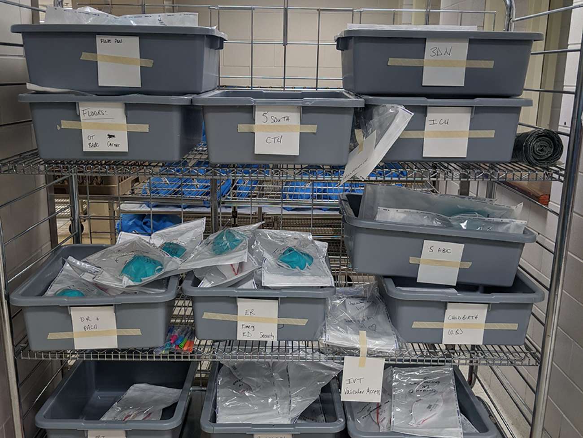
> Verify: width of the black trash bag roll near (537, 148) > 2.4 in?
yes
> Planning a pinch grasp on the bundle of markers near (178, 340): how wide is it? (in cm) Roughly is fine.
About 8 cm, judging by the image.
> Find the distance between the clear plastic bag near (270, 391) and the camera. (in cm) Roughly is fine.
About 206 cm from the camera.
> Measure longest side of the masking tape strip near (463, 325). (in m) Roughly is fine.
0.25 m or so.
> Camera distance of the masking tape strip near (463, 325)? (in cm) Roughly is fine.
Around 190 cm.
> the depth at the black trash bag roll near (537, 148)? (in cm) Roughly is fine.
184 cm, roughly.
